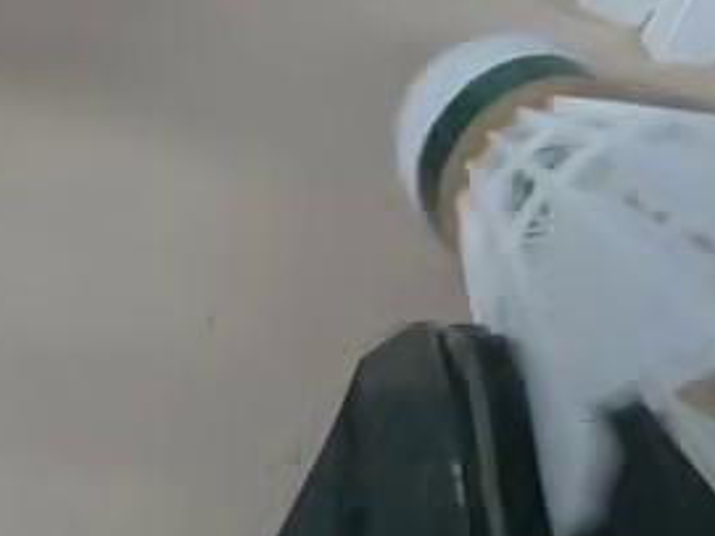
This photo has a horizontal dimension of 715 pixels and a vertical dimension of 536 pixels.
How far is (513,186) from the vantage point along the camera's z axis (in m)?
0.113

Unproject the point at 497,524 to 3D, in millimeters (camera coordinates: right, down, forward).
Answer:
(9, 16, 64)

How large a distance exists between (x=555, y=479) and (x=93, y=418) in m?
0.086

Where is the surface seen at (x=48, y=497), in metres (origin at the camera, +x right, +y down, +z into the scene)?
(-0.040, 0.030, 0.134)

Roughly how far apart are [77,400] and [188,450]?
2.0cm

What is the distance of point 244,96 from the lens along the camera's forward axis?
16.6 cm

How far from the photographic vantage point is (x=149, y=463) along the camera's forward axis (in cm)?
13.2

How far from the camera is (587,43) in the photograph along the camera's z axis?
0.150m

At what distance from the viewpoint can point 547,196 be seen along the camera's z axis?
0.366ft

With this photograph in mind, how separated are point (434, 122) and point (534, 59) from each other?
0.70 inches

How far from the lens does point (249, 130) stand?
161mm

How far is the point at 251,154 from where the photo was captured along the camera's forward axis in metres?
0.158

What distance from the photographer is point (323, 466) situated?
76mm

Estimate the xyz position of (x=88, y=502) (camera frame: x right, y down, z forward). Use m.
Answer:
(-0.034, 0.030, 0.131)

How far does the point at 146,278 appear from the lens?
0.490 ft
